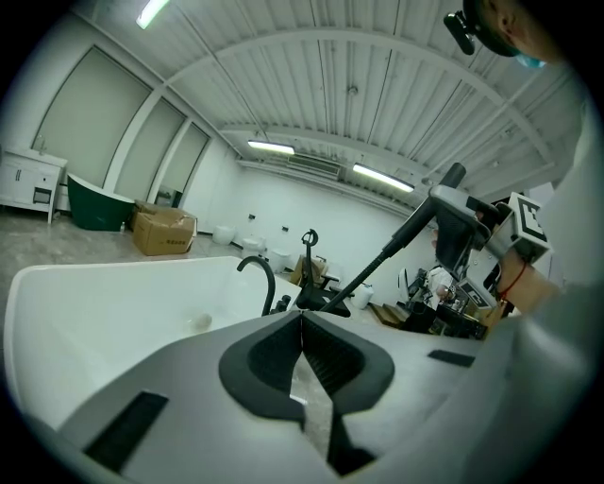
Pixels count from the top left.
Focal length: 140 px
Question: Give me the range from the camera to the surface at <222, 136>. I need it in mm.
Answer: 2990 mm.

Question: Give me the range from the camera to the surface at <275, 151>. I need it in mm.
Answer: 3597 mm.

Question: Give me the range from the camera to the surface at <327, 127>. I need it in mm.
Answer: 2099 mm.

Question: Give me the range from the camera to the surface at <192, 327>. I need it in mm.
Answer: 770 mm.

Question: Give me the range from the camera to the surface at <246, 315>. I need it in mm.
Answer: 1147 mm.

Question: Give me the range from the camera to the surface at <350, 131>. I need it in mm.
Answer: 2031 mm.

